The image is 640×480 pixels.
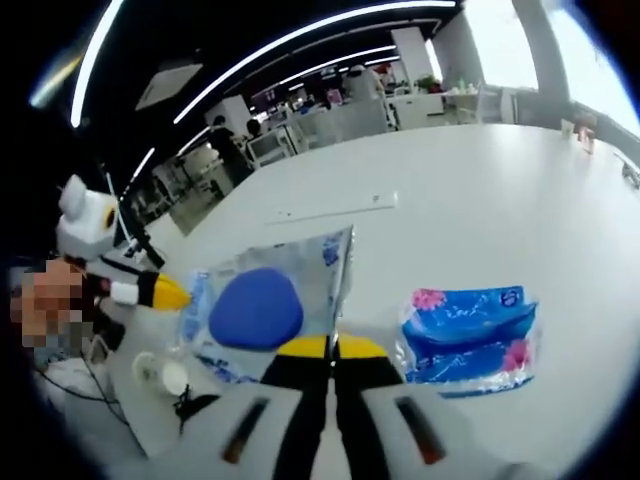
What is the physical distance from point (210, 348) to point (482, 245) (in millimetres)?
337

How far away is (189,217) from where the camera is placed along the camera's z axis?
406.5cm

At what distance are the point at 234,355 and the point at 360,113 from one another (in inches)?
50.12

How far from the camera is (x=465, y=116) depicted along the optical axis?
1733 millimetres

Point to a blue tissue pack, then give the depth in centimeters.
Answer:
[470, 335], 13.4 centimeters

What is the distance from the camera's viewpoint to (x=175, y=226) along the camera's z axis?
1.704m

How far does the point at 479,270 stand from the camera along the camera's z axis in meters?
0.200

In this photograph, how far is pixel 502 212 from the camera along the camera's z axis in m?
0.246

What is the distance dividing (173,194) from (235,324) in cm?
585.9

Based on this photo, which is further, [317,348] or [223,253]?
[223,253]

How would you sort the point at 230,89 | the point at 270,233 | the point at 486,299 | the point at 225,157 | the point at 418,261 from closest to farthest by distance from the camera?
1. the point at 486,299
2. the point at 418,261
3. the point at 270,233
4. the point at 225,157
5. the point at 230,89

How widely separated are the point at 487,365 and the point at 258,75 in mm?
6392

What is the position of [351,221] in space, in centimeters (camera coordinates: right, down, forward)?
(3.9, -3.8, 36.7)

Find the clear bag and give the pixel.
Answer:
(316, 273)

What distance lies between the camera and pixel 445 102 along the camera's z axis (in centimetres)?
357.6

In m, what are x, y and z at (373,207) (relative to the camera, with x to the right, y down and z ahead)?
(0.082, -0.065, 0.376)

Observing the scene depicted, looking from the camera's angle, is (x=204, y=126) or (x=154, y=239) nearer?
(x=154, y=239)

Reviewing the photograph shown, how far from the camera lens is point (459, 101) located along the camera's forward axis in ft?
6.876

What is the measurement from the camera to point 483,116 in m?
1.551
